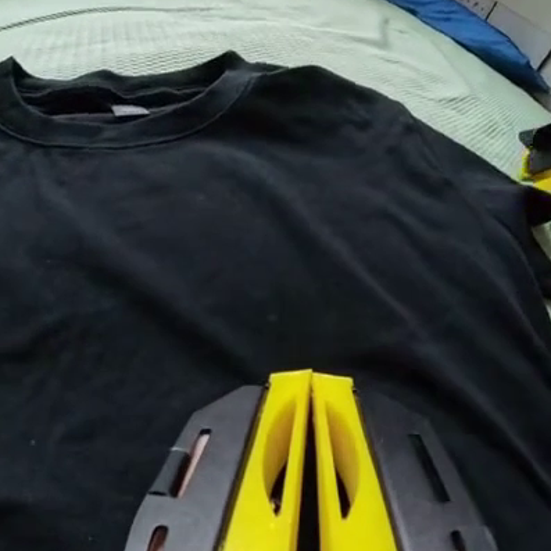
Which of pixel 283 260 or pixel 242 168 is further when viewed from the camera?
pixel 242 168

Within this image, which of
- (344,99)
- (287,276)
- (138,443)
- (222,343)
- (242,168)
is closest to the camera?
(138,443)

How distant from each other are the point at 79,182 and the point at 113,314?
10.5 centimetres

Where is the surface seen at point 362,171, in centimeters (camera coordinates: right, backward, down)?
(6.4, -29.6, -8.1)

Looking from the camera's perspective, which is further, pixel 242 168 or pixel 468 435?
pixel 242 168

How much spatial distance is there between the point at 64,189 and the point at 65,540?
0.198 metres

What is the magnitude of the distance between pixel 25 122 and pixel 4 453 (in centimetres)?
23.5

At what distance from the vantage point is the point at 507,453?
0.163m

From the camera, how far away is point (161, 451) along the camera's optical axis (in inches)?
5.74

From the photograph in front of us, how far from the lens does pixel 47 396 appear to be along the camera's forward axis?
152mm

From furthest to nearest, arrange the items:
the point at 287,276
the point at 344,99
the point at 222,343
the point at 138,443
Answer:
the point at 344,99
the point at 287,276
the point at 222,343
the point at 138,443

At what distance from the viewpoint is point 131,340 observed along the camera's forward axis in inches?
6.98

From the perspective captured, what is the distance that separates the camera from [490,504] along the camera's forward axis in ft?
0.473

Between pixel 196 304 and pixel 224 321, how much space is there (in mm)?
17

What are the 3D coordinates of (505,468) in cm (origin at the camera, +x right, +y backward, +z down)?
(11.7, -15.7, 9.1)

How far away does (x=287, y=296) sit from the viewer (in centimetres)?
20.9

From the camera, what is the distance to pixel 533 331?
0.210m

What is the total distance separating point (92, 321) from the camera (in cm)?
18.0

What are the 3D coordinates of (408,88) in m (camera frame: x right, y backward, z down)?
(0.173, -0.514, -0.270)

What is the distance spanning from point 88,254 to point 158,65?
263mm

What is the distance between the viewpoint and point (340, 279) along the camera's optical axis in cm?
21.9

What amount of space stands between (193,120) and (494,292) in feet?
0.794

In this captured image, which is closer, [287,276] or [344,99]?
[287,276]
